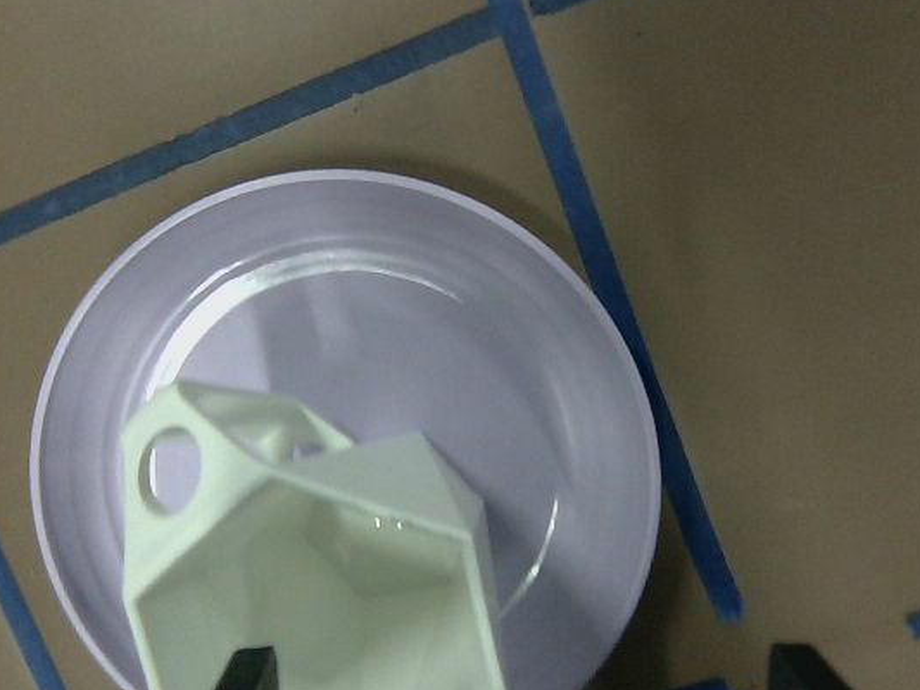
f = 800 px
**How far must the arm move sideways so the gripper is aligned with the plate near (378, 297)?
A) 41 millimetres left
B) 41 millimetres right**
A

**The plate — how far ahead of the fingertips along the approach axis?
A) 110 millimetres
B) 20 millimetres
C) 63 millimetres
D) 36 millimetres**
A

